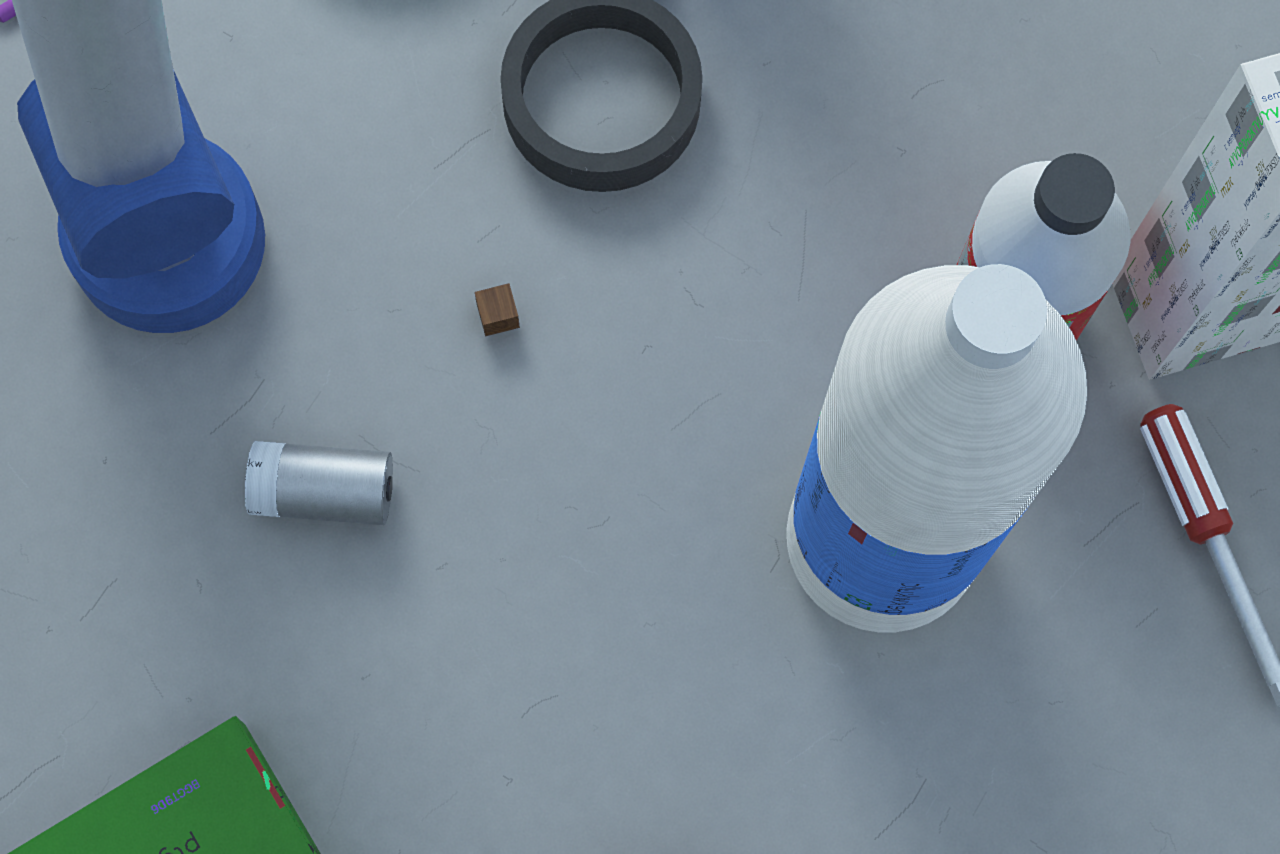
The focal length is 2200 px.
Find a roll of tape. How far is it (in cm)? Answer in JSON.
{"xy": [613, 164], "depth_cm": 101.9}
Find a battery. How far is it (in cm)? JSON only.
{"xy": [319, 483], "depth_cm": 96.5}
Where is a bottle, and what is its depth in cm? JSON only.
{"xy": [932, 442], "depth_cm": 74.2}
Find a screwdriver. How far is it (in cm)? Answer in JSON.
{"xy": [1206, 520], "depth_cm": 97.8}
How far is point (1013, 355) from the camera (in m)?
0.696
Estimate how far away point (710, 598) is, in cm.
98.6
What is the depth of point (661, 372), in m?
1.016
